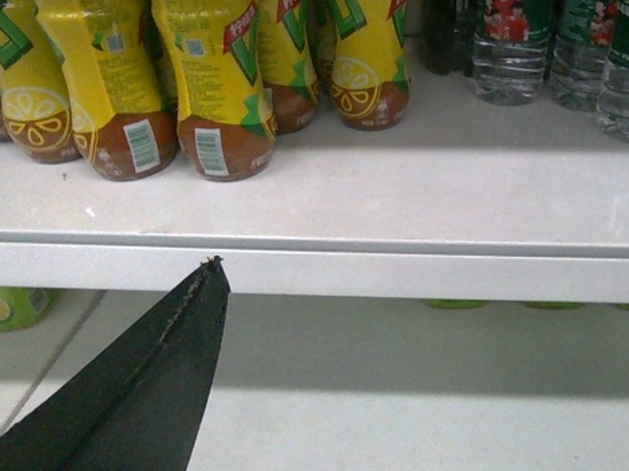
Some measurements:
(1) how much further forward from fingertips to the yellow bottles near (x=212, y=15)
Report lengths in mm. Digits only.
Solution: 248
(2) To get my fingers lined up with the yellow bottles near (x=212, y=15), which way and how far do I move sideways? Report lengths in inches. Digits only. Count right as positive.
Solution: -4.6
